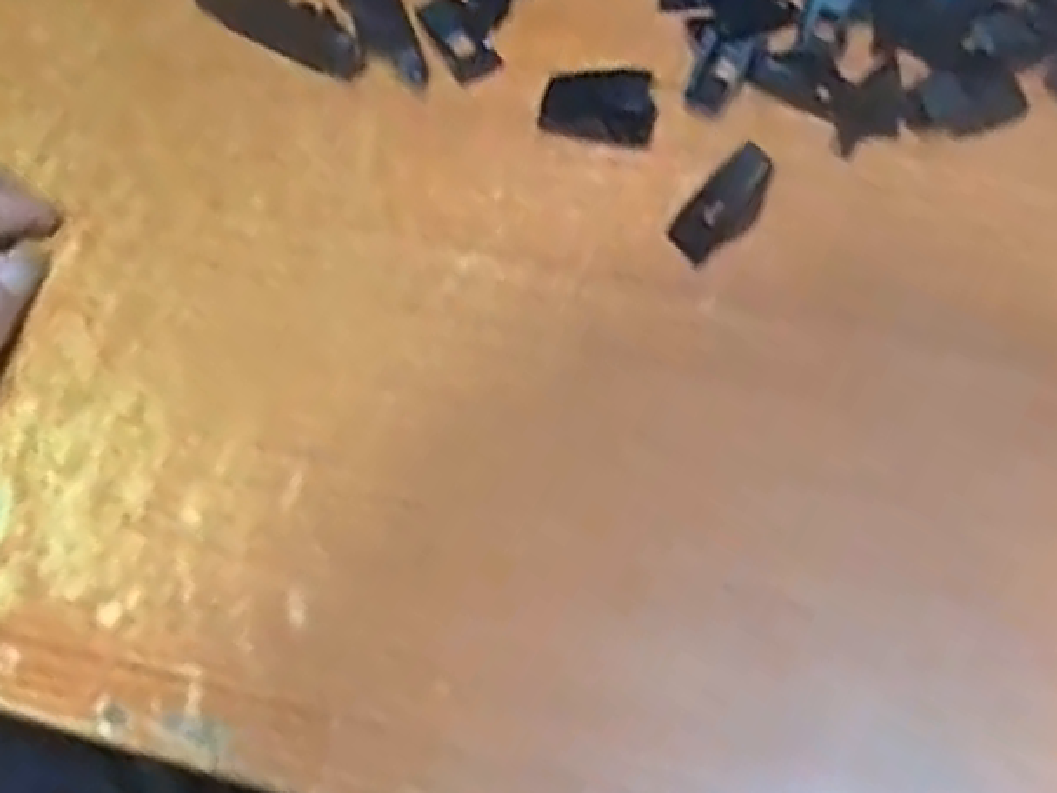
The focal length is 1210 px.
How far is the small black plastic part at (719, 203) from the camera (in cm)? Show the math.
Endpoints: (680, 250), (771, 160)
Actual span ≈ 4.3 cm
Apparent span = √((771 − 680)² + (250 − 160)²) = 128 px
Distance from the camera = focal length × actual span / apparent span = 1210 × 4.3 / 128 = 40.6 cm
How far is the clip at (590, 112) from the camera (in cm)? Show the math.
Endpoints: (539, 108), (656, 108)
Actual span ≈ 4.2 cm
Apparent span = 656 − 539 = 117 px
Distance from the camera = focal length × actual span / apparent span = 1210 × 4.2 / 117 = 43.4 cm
